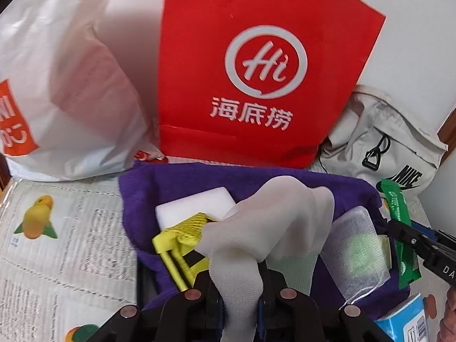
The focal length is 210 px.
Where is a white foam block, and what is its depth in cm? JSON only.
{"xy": [195, 208], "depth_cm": 20.2}
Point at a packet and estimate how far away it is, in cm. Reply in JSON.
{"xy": [397, 203], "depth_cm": 18.4}
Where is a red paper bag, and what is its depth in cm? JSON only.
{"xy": [263, 67], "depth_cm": 18.2}
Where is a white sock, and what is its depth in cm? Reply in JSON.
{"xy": [269, 230], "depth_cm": 9.3}
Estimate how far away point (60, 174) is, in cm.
18.2
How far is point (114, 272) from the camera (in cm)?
17.6
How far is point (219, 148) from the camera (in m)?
0.272
